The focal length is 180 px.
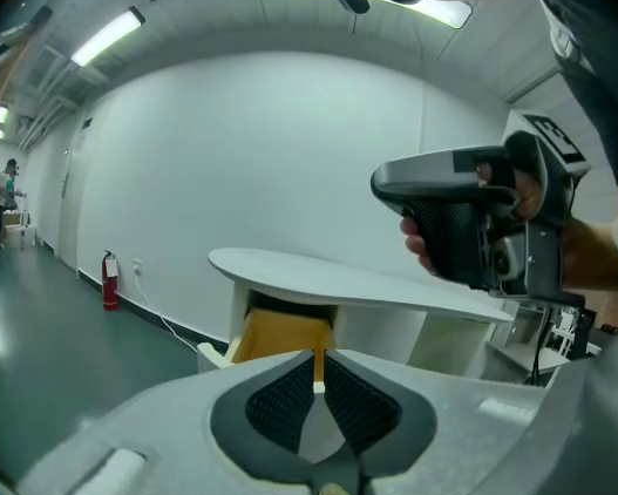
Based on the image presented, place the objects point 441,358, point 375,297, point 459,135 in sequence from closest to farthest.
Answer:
point 375,297 < point 441,358 < point 459,135

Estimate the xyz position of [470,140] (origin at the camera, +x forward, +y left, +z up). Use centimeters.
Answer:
(83.0, -107.0, 76.9)

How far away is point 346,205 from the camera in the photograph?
911mm

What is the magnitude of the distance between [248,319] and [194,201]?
0.912 m

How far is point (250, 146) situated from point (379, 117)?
2.517 feet

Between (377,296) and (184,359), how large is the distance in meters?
1.148

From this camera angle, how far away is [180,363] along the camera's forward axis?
0.794 m

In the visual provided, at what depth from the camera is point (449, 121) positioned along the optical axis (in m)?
0.841

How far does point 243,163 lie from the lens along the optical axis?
0.956 meters

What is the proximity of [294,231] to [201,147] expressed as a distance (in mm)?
828

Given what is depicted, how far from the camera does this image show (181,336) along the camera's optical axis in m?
1.002

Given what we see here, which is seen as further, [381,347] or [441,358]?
[381,347]

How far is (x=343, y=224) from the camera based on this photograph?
0.915 m

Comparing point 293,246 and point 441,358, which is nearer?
point 441,358

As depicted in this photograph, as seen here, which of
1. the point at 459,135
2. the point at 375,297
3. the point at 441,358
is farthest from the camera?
the point at 459,135

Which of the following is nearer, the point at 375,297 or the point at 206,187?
the point at 375,297

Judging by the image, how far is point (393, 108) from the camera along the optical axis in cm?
87.3

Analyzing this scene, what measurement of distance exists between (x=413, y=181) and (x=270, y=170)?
952 mm

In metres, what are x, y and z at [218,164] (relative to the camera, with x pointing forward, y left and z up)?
(0.970, 0.540, 0.495)

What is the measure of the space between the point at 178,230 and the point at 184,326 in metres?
0.638

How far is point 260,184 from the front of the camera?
3.114 ft

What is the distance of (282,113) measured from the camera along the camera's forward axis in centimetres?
93.2

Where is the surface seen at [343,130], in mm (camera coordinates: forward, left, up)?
(903, -179, 665)
